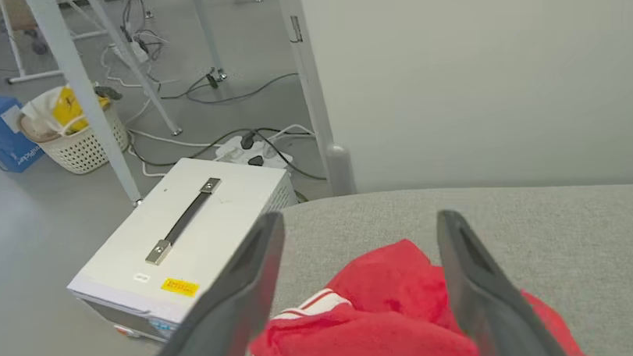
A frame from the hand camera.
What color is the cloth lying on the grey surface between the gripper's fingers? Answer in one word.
Red

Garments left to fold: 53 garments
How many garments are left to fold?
There are 53 garments left to fold.

If I drew a straight line from the point at (326, 29) to the black handle at (190, 214), how long would it be?
About 410 mm.

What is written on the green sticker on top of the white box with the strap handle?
The sticker is yellow, not green.

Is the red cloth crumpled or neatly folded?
The red cloth is crumpled.

